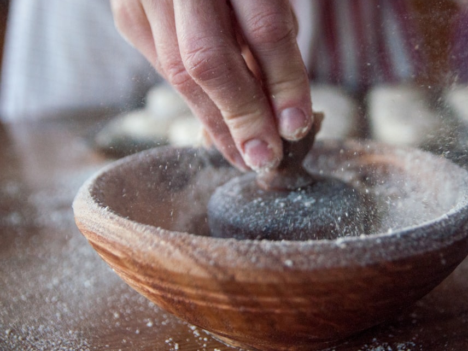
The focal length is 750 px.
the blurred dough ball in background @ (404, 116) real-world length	8 centimetres
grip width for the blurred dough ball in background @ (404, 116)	6 centimetres
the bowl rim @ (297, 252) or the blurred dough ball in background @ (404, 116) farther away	The blurred dough ball in background
